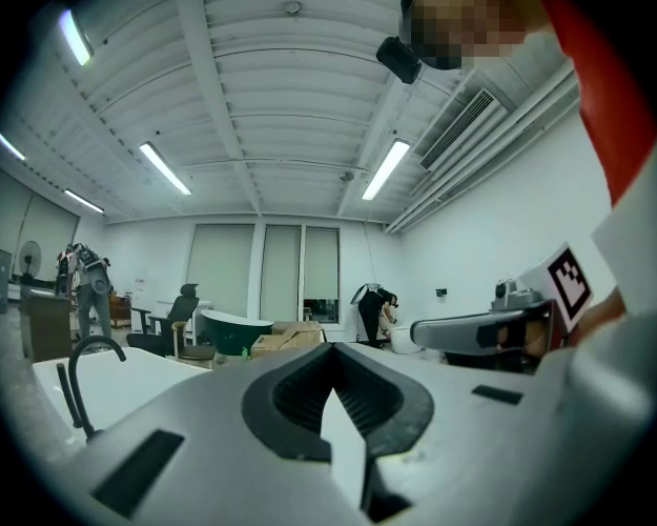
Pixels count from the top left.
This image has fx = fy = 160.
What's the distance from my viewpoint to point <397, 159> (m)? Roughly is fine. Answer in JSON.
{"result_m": 1.7}
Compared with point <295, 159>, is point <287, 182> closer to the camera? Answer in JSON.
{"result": false}
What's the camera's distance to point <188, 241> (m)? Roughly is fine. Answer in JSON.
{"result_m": 2.9}
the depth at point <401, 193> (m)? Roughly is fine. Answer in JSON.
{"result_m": 2.8}
